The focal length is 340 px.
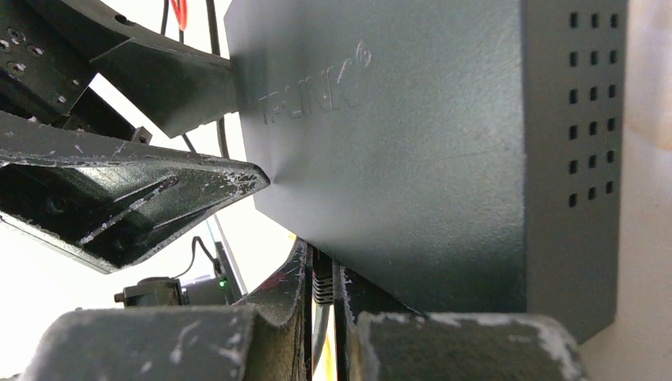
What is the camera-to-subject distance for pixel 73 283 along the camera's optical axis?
70.1 centimetres

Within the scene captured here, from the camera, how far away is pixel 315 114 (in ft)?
0.313

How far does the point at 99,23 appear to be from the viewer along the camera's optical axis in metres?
0.159

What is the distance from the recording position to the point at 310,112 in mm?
99

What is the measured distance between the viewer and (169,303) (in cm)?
47.0

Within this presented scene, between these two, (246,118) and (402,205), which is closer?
(402,205)

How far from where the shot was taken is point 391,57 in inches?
2.41

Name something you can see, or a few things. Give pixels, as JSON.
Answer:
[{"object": "black ribbed plug", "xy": [321, 279]}]

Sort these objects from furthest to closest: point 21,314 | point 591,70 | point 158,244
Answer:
point 21,314 → point 158,244 → point 591,70

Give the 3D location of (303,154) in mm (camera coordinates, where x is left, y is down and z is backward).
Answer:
(11, -12, -110)

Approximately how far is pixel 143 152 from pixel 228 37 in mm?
72

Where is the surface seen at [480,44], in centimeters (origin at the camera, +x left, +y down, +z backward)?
(-1.9, -2.0, -4.5)

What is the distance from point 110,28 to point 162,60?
0.025m

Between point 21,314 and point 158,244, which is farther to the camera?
point 21,314

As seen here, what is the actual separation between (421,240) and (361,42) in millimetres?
41

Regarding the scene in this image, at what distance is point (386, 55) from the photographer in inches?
2.46

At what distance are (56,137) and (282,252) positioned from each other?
0.157 metres

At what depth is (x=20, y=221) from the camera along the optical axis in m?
0.122
